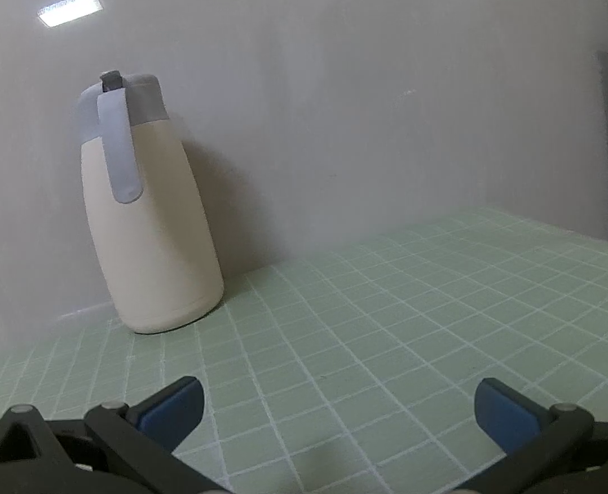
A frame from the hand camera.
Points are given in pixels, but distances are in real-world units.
Please give distance of pixel (x=182, y=254) from pixel (x=509, y=202).
54.0 cm
In this picture, how far from the camera is pixel (x=312, y=213)?
56.8 cm
Need the farther of pixel (x=182, y=254) and pixel (x=509, y=202) from the camera.
pixel (x=509, y=202)
